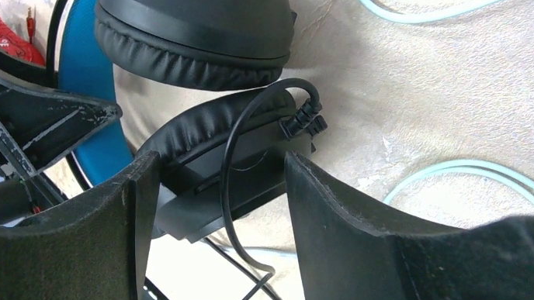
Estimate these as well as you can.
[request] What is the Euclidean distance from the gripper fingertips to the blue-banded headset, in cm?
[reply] 6.2 centimeters
